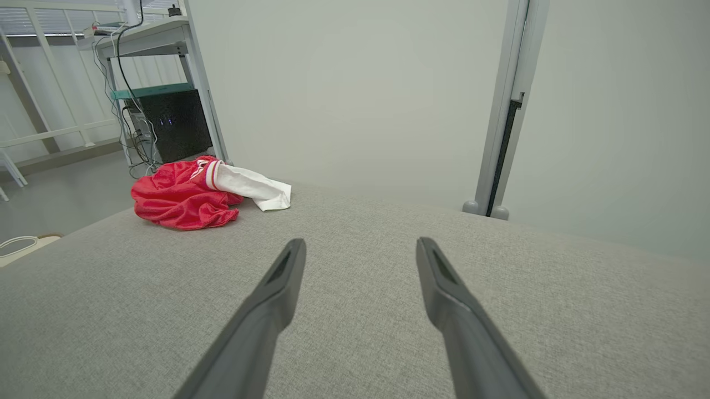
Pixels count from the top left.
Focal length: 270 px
measured depth of the garment at (188, 196) (inches): 15
the spot at (291, 63) observed depth (inches): 31
sensor-to-spot at (658, 163) distance (inches): 20
depth order the spot at (450, 295) vs the spot at (201, 200) - farther: spot at (201, 200)
